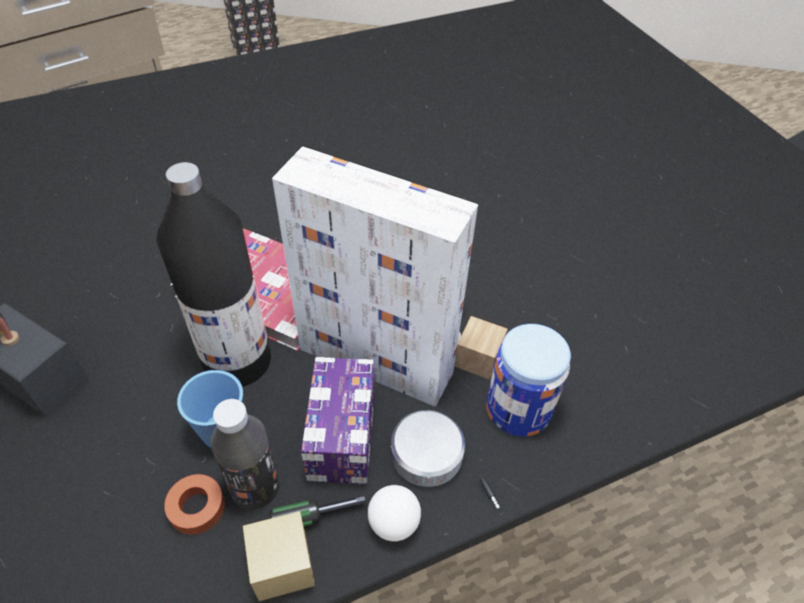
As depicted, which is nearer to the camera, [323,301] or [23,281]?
[323,301]

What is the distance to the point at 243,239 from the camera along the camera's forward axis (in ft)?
2.280

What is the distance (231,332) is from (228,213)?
149 millimetres

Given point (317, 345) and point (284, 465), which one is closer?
point (284, 465)

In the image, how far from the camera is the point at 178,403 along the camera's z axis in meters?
0.734

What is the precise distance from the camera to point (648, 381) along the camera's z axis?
0.859 m

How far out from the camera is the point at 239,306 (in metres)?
0.734

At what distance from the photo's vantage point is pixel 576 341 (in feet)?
2.951

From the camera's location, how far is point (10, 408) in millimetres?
812

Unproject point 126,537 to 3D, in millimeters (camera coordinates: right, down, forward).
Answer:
(-298, 256, 714)

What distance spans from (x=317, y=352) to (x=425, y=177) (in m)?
0.403

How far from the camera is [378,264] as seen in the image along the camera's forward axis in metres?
0.677

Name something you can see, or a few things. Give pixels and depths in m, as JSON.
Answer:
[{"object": "cube", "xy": [479, 347], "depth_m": 0.827}, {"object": "can", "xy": [427, 448], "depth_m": 0.752}]

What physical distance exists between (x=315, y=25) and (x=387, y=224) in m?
2.782

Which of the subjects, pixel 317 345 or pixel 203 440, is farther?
pixel 317 345

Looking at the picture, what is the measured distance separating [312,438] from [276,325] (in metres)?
0.209

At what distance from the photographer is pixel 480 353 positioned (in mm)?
824

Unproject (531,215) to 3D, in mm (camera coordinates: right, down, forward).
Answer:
(209, -138, 1060)
